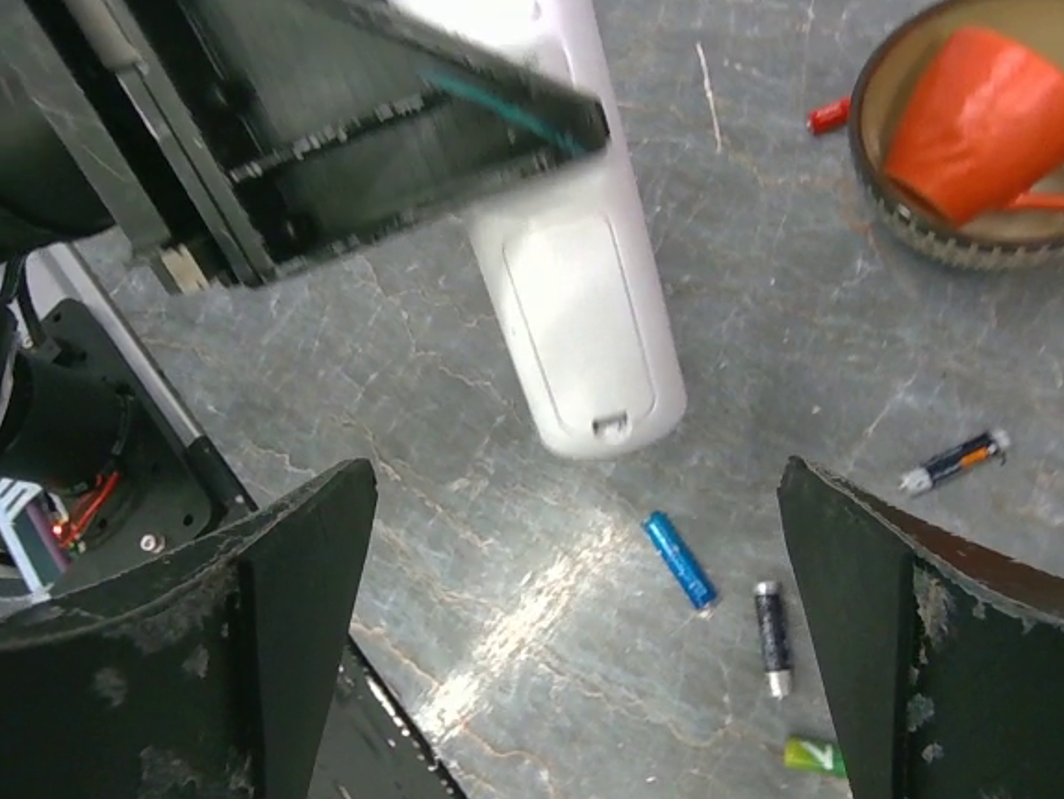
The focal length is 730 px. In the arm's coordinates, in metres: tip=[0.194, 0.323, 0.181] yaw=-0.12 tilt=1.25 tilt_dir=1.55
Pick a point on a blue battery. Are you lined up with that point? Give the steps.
Blue battery: pixel (675, 553)
Going straight down, the gripper lands at: (686, 561)
Gap right in the picture ≈ -0.004 m
Gap up in the picture ≈ 0.003 m
Picture right, in the arm's axes = (cos(yaw), sin(yaw)) = (cos(-0.12), sin(-0.12)) = (0.993, -0.120)
Picture up, in the arm's axes = (-sin(yaw), cos(yaw)) = (0.120, 0.993)
Move = gap right × picture right + gap up × picture up = -0.004 × (0.993, -0.120) + 0.003 × (0.120, 0.993) = (-0.004, 0.003) m
Target = tip + move = (0.194, 0.323) + (-0.004, 0.003) = (0.190, 0.326) m
Distance to move = √((-0.004)² + 0.003²) = 0.005 m
Lined up (within 0.02 m)? 0.005 < 0.02, so yes
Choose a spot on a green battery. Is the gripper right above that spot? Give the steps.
Green battery: pixel (807, 755)
Going straight down, the gripper lands at: (686, 561)
Gap right in the picture ≈ 0.040 m
Gap up in the picture ≈ -0.071 m
Picture right, in the arm's axes = (cos(yaw), sin(yaw)) = (cos(-0.12), sin(-0.12)) = (0.993, -0.120)
Picture up, in the arm's axes = (-sin(yaw), cos(yaw)) = (0.120, 0.993)
Move = gap right × picture right + gap up × picture up = 0.040 × (0.993, -0.120) + (-0.071) × (0.120, 0.993) = (0.031, -0.075) m
Target = tip + move = (0.194, 0.323) + (0.031, -0.075) = (0.225, 0.248) m
Distance to move = √(0.031² + (-0.075)²) = 0.081 m
Lined up (within 0.02 m)? 0.081 ≥ 0.02, so no
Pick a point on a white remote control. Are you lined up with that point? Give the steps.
White remote control: pixel (560, 241)
Going straight down, the gripper lands at: (686, 561)
Gap right in the picture ≈ -0.005 m
Gap up in the picture ≈ 0.060 m
Picture right, in the arm's axes = (cos(yaw), sin(yaw)) = (cos(-0.12), sin(-0.12)) = (0.993, -0.120)
Picture up, in the arm's axes = (-sin(yaw), cos(yaw)) = (0.120, 0.993)
Move = gap right × picture right + gap up × picture up = -0.005 × (0.993, -0.120) + 0.060 × (0.120, 0.993) = (0.002, 0.060) m
Target = tip + move = (0.194, 0.323) + (0.002, 0.060) = (0.196, 0.383) m
Distance to move = √(0.002² + 0.060²) = 0.060 m
Lined up (within 0.02 m)? 0.060 ≥ 0.02, so no
